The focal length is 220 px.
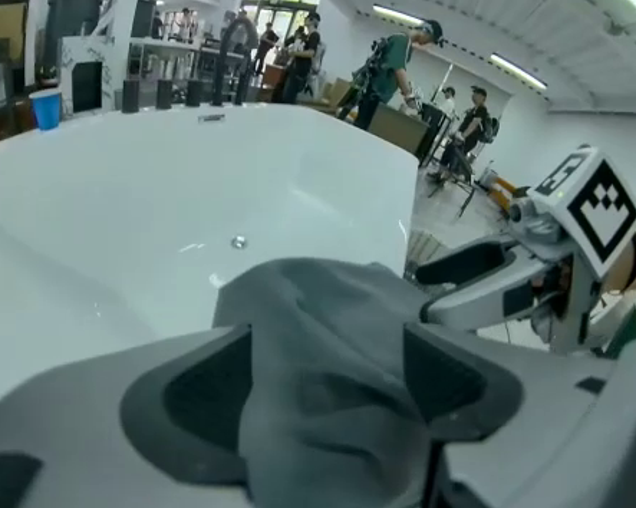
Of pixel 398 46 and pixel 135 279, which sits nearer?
pixel 135 279

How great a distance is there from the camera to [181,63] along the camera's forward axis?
1840mm

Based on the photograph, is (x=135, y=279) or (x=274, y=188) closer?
(x=135, y=279)

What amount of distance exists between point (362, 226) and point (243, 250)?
2.001 ft

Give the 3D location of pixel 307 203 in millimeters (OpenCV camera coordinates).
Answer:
(-57, -275, 1150)

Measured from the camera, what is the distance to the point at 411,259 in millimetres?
822

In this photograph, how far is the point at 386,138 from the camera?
5.190 ft

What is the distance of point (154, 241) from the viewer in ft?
1.93

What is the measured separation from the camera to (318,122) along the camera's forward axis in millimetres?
1059

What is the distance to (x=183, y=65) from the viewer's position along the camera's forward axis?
187.9cm

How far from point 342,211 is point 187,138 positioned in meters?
0.81

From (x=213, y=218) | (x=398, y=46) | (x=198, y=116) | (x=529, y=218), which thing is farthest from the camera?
(x=398, y=46)

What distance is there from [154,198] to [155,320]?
34.4 cm

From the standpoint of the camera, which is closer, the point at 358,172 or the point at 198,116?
the point at 198,116

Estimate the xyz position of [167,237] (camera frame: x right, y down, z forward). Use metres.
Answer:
(-0.486, -0.040, 0.628)

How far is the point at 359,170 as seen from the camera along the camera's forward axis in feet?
3.48

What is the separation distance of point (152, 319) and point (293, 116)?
1.03 m

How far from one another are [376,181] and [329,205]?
28.9 centimetres

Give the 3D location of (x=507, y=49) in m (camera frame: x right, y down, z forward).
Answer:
(3.198, -3.336, 1.851)

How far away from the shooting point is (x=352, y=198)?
1.11 metres

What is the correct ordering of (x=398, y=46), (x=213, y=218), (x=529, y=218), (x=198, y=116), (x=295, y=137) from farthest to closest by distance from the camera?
1. (x=398, y=46)
2. (x=295, y=137)
3. (x=213, y=218)
4. (x=198, y=116)
5. (x=529, y=218)

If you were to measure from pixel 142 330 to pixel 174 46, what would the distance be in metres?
2.71

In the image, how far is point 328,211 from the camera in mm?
1148
